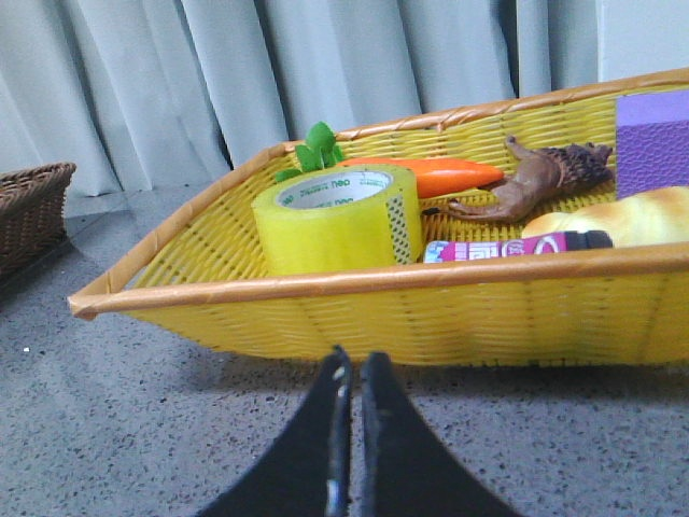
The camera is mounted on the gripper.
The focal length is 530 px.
Question: Which side of centre would the brown toy lion appear on in a copy of this photo wrongly mirrored left-to-right twice, left or right?
(1) right
(2) left
Answer: 1

Question: Suppose you stand behind the camera facing the same way. Which shoulder, left or right, is the brown toy lion farther from?
(1) left
(2) right
Answer: 1

Question: To list the purple block near <654, 141> after the tape when naming things across the image from one edge to the other, which edge, right or left, do you begin at?
(1) left
(2) right
Answer: 1

Question: Is there more horizontal room between the purple block near <654, 141> and the right edge of the photo than between it and the left edge?
(1) no
(2) yes
Answer: 1

Question: If objects in the photo were listed from top to bottom, which of the purple block near <654, 141> or the tape would come earlier?
(1) the tape
(2) the purple block
Answer: 2

